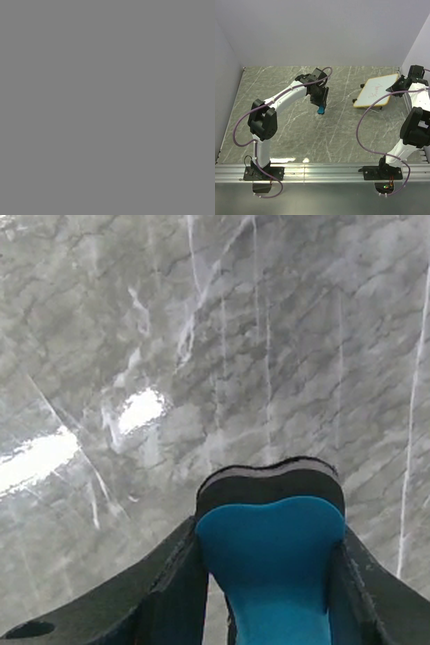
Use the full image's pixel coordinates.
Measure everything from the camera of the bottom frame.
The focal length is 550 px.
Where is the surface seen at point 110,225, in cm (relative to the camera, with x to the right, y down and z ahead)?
(-3.8, -7.6, 21.5)

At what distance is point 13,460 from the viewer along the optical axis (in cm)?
24.5

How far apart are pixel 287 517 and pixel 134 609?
49 millimetres

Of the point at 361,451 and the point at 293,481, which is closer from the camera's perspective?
the point at 293,481

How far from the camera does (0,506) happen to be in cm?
25.2

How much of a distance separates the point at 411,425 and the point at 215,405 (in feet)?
0.333

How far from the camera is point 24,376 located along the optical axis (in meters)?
0.232

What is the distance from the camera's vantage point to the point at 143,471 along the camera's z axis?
10.07 inches

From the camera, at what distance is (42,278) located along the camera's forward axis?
0.717ft

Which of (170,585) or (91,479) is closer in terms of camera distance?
(170,585)

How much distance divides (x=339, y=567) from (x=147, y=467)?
159mm

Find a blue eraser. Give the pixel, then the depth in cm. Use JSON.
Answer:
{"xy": [274, 591], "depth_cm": 13.5}

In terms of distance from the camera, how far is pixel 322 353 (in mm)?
246

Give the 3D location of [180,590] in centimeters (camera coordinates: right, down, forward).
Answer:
(-0.7, 3.1, 10.5)

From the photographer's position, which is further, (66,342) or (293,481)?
(66,342)

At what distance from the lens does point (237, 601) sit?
137mm

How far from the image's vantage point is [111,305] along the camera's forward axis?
0.226m

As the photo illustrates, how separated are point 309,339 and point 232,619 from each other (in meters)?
0.140
